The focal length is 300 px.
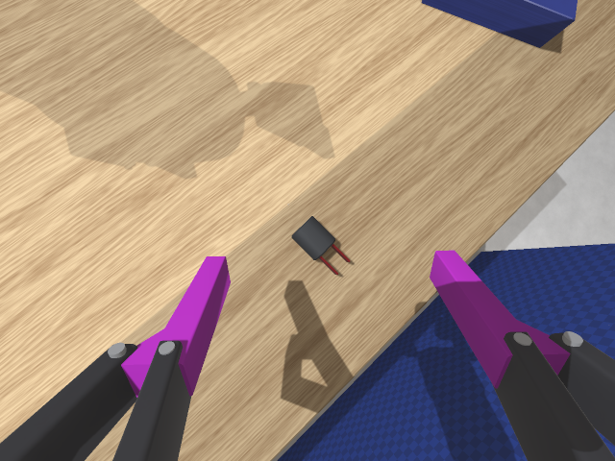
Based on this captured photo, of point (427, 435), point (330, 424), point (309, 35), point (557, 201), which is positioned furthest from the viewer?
point (557, 201)

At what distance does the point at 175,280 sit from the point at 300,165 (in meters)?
0.123

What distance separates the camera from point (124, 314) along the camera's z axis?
0.663 ft

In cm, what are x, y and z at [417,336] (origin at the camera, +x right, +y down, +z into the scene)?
(32.6, 31.4, 89.2)

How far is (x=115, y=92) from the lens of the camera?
21.8 cm

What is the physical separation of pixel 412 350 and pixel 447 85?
30.43 inches

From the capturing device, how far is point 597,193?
45.35 inches

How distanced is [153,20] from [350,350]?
0.945 ft

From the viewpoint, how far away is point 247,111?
23.1 centimetres

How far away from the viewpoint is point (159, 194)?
0.214 meters

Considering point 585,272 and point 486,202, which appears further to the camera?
point 585,272

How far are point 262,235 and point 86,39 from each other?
191 mm

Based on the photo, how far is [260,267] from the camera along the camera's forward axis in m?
0.219

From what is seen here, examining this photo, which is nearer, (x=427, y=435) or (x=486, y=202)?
(x=486, y=202)

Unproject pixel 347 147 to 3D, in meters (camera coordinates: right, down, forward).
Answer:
(0.032, -0.066, 0.240)

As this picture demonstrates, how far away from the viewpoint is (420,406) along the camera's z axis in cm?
65.9

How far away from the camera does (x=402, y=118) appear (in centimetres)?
25.0
